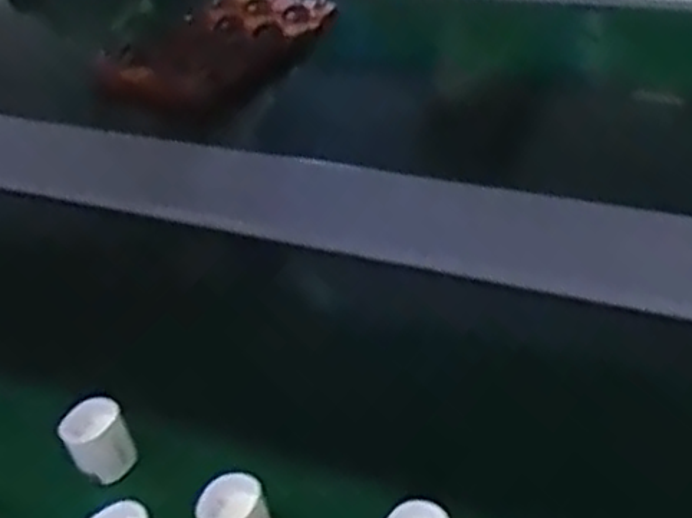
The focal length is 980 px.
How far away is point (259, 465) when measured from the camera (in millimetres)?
552

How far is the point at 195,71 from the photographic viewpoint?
0.923 metres

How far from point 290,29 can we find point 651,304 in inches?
17.48

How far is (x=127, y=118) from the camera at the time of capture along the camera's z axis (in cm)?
103.6

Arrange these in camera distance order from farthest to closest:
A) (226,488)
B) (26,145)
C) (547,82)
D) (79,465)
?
(547,82)
(26,145)
(79,465)
(226,488)

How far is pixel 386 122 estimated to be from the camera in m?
1.518

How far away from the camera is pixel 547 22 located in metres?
1.368

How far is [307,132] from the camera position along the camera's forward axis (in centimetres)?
145.1

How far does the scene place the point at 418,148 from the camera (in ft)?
5.202

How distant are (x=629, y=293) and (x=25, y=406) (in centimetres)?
38.7

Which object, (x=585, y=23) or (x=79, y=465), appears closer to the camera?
(x=79, y=465)

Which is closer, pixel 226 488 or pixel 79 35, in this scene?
pixel 226 488

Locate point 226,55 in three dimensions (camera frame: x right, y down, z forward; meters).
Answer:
(-0.109, -0.187, 0.909)

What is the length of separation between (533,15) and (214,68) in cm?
60.6

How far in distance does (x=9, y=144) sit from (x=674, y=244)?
0.578 meters

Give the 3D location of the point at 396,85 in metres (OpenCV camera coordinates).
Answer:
(0.077, -0.259, 1.456)

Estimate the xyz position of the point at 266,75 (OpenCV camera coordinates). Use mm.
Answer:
(-74, -172, 926)

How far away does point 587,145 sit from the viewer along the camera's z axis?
4.959 feet

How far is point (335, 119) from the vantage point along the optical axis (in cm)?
145.8

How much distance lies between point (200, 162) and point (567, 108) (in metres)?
0.810

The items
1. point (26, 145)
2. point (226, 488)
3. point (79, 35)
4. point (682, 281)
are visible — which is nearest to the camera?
point (226, 488)

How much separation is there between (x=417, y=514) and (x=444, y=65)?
107.8 cm

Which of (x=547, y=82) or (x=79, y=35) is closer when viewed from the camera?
(x=79, y=35)
